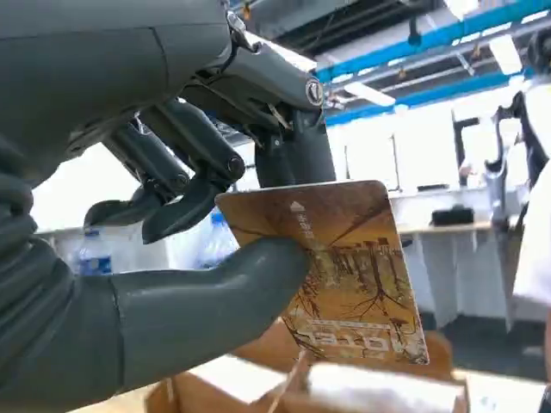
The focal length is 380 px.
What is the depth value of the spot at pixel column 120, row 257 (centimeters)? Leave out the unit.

87

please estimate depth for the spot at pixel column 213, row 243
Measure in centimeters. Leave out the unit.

46

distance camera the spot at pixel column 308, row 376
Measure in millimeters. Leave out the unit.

255

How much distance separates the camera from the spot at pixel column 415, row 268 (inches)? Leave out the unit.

99

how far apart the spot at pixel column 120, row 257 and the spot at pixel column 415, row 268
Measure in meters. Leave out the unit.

2.12

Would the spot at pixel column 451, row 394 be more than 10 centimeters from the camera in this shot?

yes

